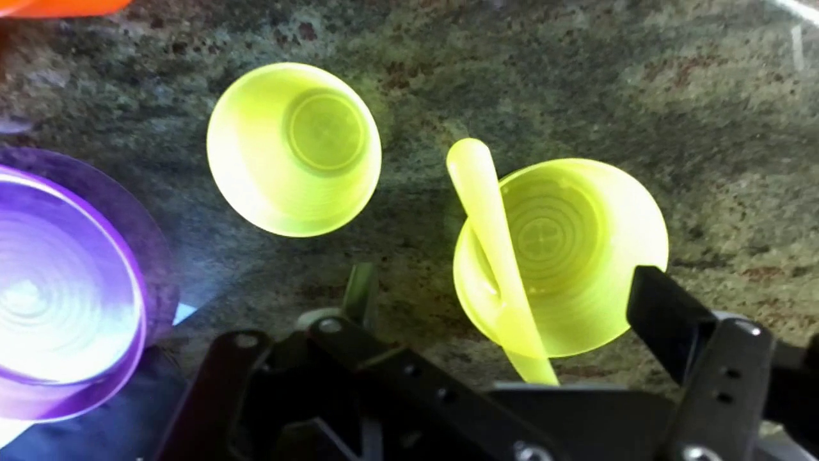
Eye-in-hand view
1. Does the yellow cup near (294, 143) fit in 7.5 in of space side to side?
Yep
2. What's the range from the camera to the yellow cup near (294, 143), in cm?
Looks like 28.8 cm.
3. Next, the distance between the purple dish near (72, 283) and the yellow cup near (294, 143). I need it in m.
Around 0.181 m, point to point.
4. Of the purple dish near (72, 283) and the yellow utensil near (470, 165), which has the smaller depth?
The closer one is the yellow utensil.
